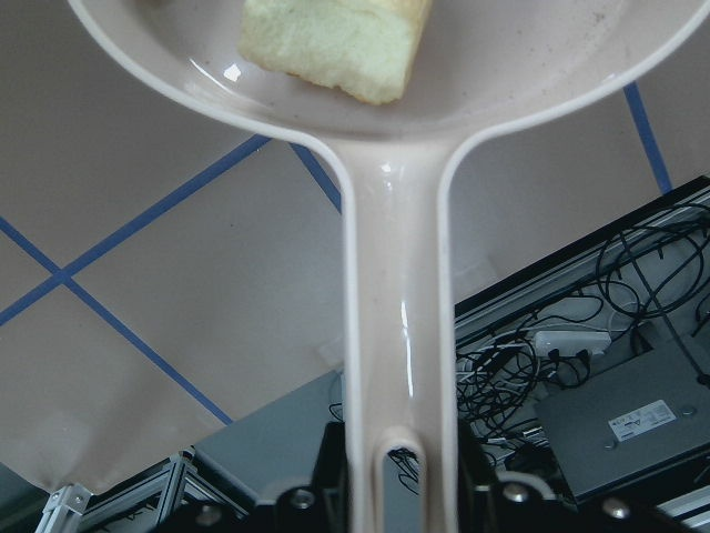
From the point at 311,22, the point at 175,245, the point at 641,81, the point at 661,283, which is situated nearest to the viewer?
the point at 311,22

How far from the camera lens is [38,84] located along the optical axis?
1.252 feet

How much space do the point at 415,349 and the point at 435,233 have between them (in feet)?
0.10

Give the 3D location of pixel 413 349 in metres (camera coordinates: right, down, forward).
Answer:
(0.015, 0.023, 0.141)

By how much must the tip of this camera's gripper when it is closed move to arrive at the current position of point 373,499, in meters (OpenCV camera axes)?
(-0.008, -0.006, -0.045)

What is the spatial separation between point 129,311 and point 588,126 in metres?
0.43

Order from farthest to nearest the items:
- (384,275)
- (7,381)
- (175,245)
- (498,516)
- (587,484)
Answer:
1. (587,484)
2. (7,381)
3. (175,245)
4. (384,275)
5. (498,516)

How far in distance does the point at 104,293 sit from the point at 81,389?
0.13 meters

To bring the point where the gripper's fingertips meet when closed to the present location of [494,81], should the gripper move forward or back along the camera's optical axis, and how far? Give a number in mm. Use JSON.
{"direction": "forward", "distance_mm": 24}

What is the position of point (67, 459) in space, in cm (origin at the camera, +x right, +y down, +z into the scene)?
(-32.8, 21.8, 58.1)

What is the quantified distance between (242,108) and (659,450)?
4.183 feet

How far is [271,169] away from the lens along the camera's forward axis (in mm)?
417

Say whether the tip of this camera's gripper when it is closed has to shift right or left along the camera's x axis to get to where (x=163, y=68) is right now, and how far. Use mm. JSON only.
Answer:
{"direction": "left", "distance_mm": 72}

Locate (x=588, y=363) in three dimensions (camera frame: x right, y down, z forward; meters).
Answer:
(0.620, 0.261, 1.384)

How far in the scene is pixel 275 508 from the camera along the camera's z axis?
0.11m

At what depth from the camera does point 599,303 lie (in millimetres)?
1319

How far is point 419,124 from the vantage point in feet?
0.60

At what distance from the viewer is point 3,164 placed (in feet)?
1.34

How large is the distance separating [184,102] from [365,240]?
0.06 meters

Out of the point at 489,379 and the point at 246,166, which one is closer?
the point at 246,166

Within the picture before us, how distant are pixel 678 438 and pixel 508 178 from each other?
1005 mm

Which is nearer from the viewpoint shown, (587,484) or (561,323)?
(587,484)

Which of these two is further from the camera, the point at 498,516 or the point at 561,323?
the point at 561,323

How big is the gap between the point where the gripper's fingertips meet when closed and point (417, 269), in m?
0.06

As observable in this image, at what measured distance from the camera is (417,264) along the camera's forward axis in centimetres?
14.2

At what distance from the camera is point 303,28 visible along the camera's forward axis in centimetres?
17.1

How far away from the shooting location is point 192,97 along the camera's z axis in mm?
146
